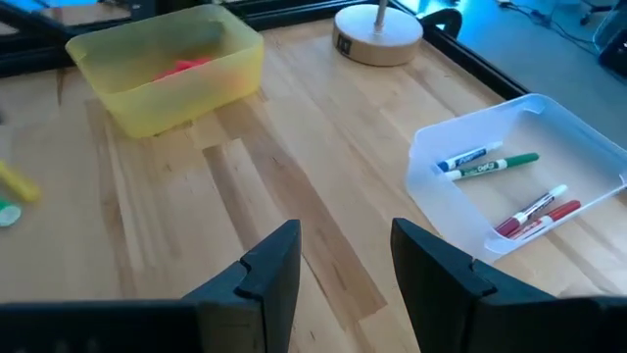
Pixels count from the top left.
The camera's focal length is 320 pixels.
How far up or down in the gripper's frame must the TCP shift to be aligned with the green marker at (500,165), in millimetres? down: 55 millimetres
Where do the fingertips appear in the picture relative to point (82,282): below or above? above
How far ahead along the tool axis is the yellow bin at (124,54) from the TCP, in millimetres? roughly 324 millimetres
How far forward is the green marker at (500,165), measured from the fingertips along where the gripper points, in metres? roughly 0.233 metres
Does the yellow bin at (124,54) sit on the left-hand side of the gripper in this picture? yes
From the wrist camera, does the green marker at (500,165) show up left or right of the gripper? right
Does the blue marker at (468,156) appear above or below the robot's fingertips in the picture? above
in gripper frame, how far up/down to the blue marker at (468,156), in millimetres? down: 47 millimetres
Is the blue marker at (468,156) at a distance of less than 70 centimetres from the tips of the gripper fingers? yes
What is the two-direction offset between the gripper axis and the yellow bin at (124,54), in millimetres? left: 256 millimetres; up: 61 millimetres
